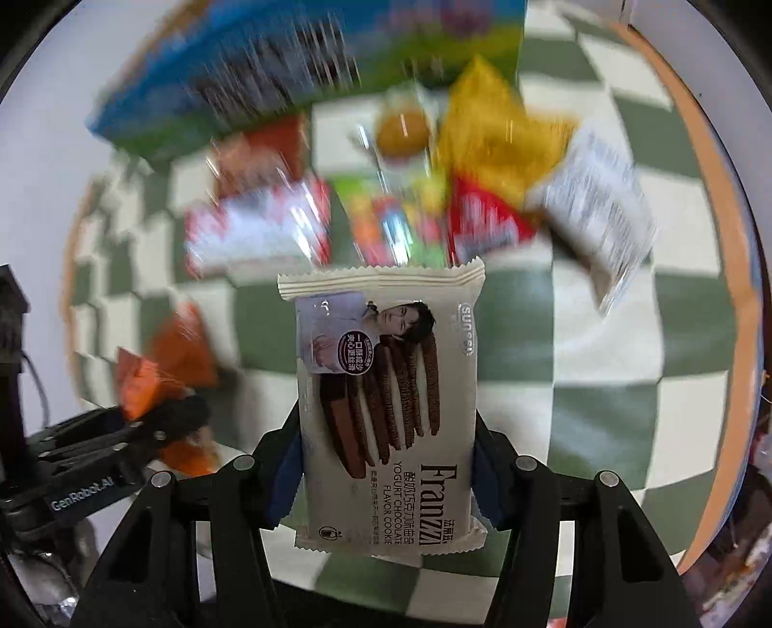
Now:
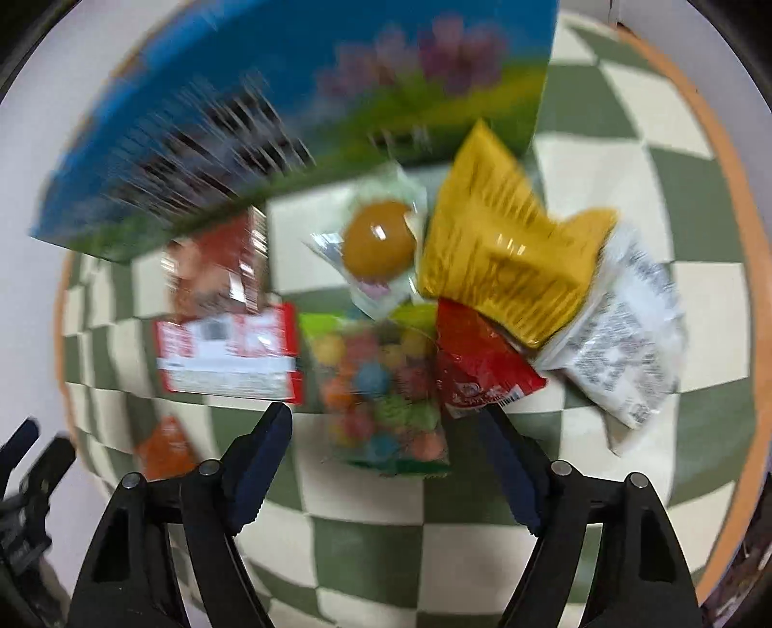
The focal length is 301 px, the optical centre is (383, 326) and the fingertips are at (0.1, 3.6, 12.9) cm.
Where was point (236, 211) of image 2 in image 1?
[286, 114]
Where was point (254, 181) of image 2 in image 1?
[309, 89]
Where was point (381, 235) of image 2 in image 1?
[405, 127]
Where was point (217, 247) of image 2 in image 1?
[266, 139]
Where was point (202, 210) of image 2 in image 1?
[258, 113]
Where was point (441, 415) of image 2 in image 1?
[449, 254]
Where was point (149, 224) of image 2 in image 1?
[207, 122]
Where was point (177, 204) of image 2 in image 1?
[241, 103]
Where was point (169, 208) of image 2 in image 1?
[232, 107]
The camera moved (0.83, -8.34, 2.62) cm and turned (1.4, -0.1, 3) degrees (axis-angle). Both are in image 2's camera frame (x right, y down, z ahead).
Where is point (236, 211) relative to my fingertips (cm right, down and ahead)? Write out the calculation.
Same point in image 1: (286, 114)
Lens distortion: too large to triangulate
Depth ≈ 16.4 cm
Right of the camera ≈ -9.3 cm
Down from the camera ≈ -7.3 cm
Offset = (right, down, depth) - fingertips = (-9.3, -7.3, 16.4) - (0.1, 3.6, 12.9) = (-9.4, -10.9, 3.5) cm
If I closed now, would that point be between the fingertips? no
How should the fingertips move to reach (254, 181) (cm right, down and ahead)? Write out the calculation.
Same point in image 1: (309, 89)
Lens distortion: too large to triangulate
Depth ≈ 13.5 cm
Right of the camera ≈ -6.9 cm
Down from the camera ≈ -7.7 cm
Offset = (right, down, depth) - fingertips = (-6.9, -7.7, 13.5) - (0.1, 3.6, 12.9) = (-7.0, -11.3, 0.6) cm
If I closed now, would that point be between the fingertips? no
